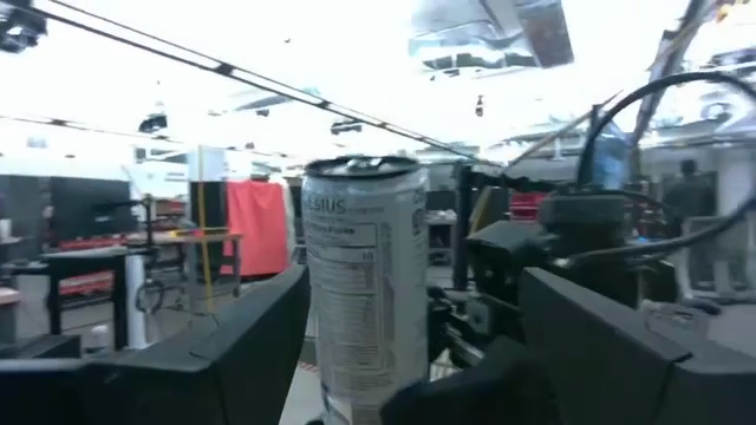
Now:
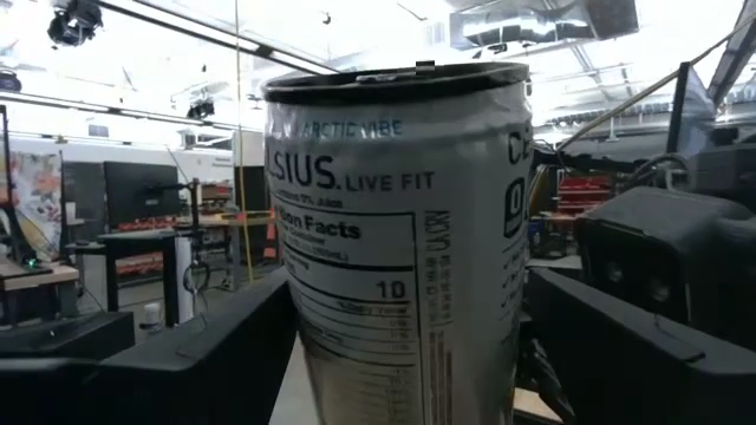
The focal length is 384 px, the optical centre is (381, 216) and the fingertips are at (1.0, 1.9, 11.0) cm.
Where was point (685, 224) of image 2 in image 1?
[515, 239]
